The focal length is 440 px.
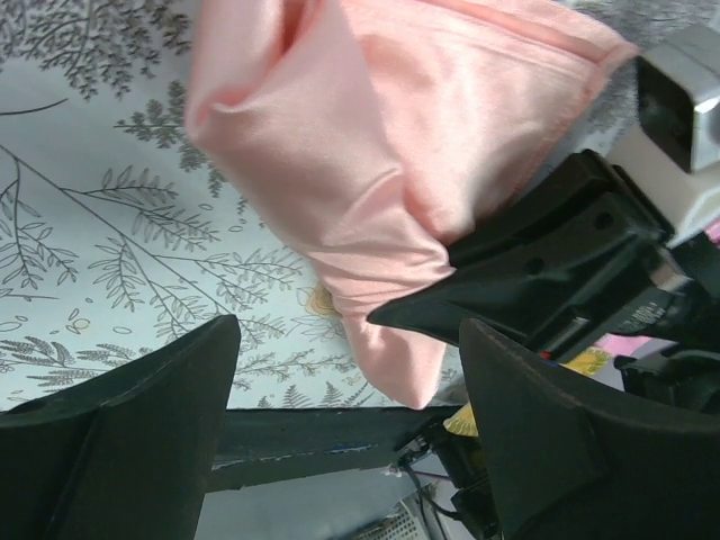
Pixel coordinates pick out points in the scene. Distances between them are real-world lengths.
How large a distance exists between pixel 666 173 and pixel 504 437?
5.78 inches

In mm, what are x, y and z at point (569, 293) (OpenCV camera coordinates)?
(100, 9, 200)

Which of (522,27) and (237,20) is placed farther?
(522,27)

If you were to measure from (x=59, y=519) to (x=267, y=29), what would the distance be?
0.11 m

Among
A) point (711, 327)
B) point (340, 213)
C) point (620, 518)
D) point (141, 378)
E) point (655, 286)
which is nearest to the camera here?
point (620, 518)

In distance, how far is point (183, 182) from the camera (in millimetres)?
149

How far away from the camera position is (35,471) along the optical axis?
5.6cm

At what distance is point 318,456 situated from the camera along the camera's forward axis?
42.6 cm

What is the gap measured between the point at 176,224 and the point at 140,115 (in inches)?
1.71

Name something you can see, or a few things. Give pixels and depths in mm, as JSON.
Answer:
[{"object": "napkin", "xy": [371, 135], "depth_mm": 130}]

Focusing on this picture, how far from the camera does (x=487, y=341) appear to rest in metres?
0.12

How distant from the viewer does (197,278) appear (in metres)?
0.18

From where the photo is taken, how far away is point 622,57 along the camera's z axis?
0.604ft

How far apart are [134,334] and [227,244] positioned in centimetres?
6.1

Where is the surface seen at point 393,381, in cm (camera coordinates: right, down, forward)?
(2.4, 6.2, 25.4)

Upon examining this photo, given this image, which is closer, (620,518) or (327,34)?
(620,518)

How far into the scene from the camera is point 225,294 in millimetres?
199

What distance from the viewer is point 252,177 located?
4.80 inches
